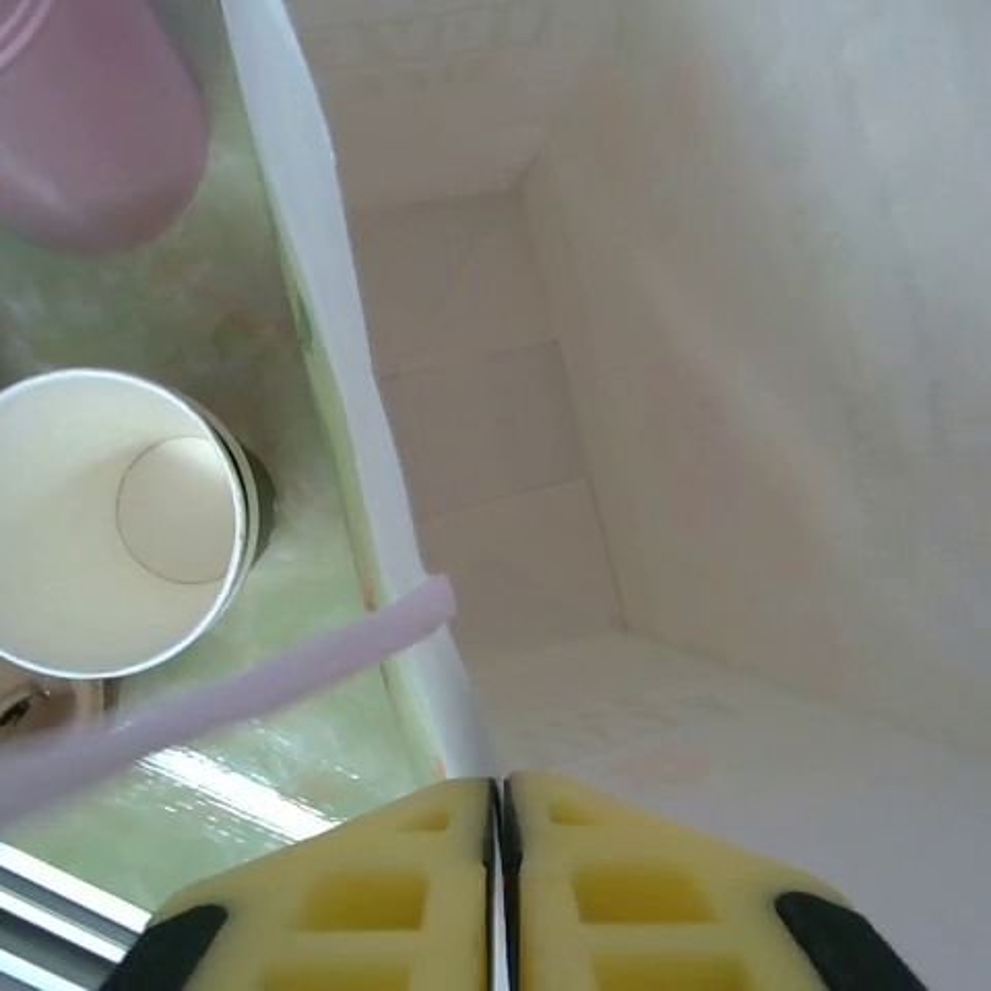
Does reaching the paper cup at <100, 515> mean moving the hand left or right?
left
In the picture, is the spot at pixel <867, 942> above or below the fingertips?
below
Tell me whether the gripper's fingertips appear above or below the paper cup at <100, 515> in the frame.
below
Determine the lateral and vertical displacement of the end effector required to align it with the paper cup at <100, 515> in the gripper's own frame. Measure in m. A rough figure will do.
left 0.15 m / down 0.07 m
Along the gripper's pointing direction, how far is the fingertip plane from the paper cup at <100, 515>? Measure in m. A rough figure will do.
about 0.21 m
